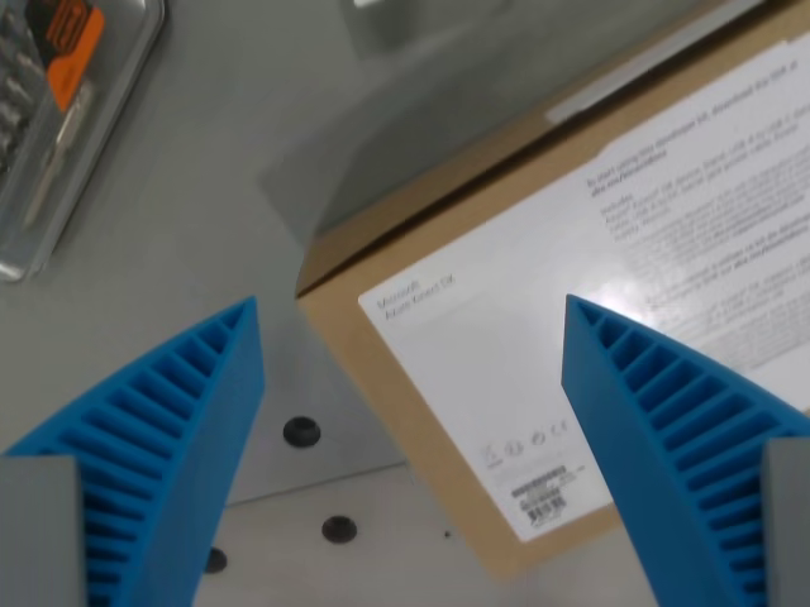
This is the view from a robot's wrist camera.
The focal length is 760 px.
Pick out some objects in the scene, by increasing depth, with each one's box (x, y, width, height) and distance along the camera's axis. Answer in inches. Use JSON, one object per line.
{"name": "brown cardboard box", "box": [300, 0, 510, 577], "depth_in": 10.8}
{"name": "clear plastic case", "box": [0, 0, 165, 282], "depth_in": 11.4}

